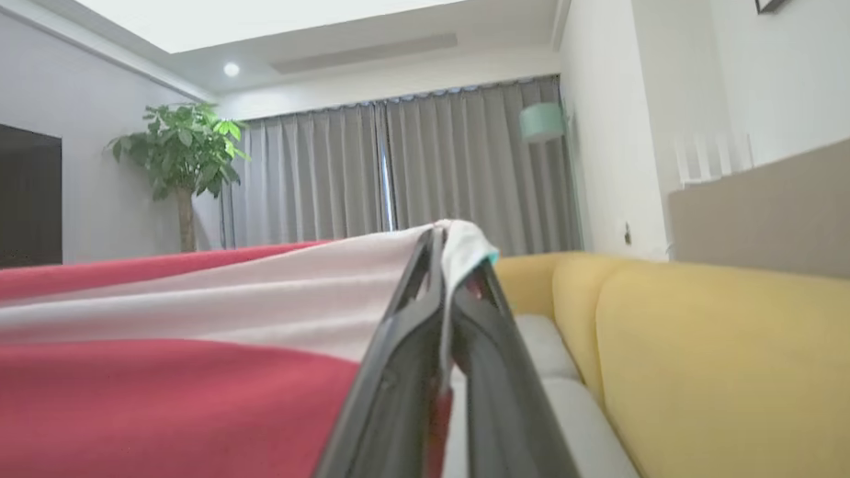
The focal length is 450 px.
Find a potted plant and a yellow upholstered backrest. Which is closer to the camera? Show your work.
Potted plant: at (184, 152), depth ≈ 298.6 cm
Yellow upholstered backrest: at (800, 388), depth ≈ 40.7 cm
Depths: 40.7 < 298.6
Closer: yellow upholstered backrest
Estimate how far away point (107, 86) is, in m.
2.876
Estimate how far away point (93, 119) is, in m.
2.761
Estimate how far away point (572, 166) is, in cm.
347.9
